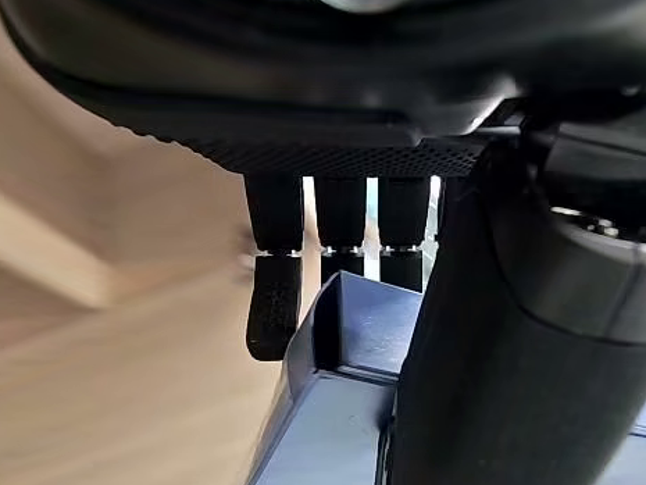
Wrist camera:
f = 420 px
Query: Estimate the real-world distance between pixel [471, 278] and pixel [245, 167]. (in cm) Answer in JSON.
Result: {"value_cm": 6.8}
Query: If you stretched a string from pixel [561, 40] straight to pixel [285, 342], how long would it be in cm? Answer in JSON.
Result: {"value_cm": 12.2}
Query: i need the depth for pixel [561, 40]
(in cm) Answer in JSON.
Result: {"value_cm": 4.6}
Query: Okay, pixel [285, 342] versus pixel [353, 431]: which one's closer to the camera? Answer in JSON.
Result: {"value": "pixel [353, 431]"}
Query: How much distance separates the camera from pixel [263, 453] in cm? Answer in JSON.
Result: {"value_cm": 11.3}
